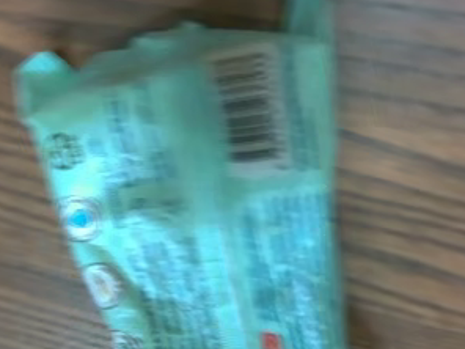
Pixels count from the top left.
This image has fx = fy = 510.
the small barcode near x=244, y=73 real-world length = 2.4 cm
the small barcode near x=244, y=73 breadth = 1.3 cm
